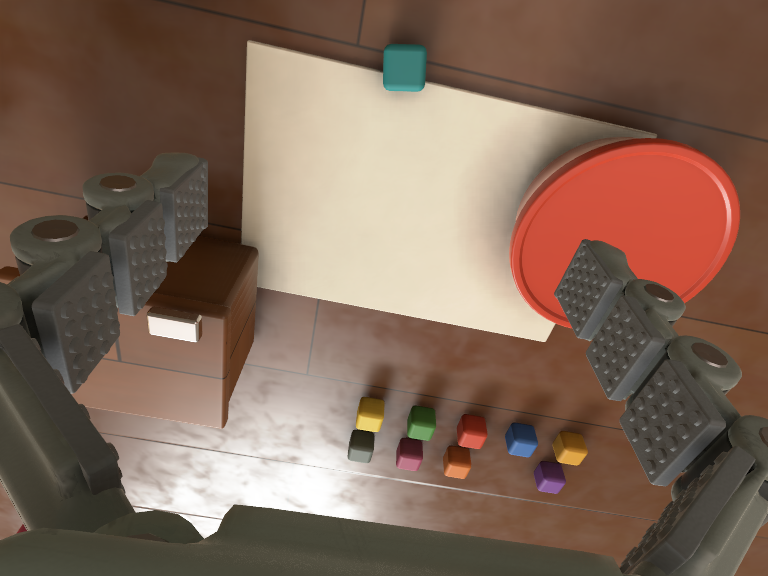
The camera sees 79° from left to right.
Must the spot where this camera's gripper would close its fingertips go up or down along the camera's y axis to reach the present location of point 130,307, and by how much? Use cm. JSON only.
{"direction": "down", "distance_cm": 2.3}

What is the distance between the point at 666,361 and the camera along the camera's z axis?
0.104 m

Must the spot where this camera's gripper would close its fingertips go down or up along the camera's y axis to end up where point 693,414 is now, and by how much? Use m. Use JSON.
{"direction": "down", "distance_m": 0.043}

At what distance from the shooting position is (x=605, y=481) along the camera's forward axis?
50.9cm

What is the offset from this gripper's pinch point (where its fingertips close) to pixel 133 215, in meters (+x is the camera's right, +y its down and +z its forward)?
(-0.059, 0.002, -0.044)

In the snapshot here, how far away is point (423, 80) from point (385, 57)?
2.4cm

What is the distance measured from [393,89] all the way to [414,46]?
0.080 feet

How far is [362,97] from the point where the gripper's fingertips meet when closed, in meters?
0.175

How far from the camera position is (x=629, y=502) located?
530 mm

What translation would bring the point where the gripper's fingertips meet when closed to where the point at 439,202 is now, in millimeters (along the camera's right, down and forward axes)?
(36, -42, 181)

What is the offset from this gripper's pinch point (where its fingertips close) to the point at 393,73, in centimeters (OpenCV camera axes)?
(0.2, -10.1, 11.2)

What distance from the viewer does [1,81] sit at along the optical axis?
0.297 m

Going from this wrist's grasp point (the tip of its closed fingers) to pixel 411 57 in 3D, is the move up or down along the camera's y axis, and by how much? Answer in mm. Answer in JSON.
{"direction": "up", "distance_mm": 109}

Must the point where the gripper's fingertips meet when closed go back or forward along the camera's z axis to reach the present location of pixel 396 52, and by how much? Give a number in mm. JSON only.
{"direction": "forward", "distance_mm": 108}

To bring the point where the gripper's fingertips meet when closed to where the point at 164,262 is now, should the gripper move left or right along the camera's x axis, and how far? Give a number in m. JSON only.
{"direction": "left", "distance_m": 0.059}

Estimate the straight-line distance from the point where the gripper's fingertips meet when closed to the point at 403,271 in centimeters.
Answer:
21.6

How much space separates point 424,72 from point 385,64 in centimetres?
2.2

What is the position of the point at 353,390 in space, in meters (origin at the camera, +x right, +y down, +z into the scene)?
(-0.029, 0.097, 0.445)

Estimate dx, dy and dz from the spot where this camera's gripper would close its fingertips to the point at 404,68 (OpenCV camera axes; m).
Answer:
(0.008, -0.104, 0.111)

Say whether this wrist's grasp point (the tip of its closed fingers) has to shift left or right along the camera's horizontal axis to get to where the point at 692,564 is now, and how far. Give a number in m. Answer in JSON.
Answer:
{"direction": "right", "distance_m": 0.041}
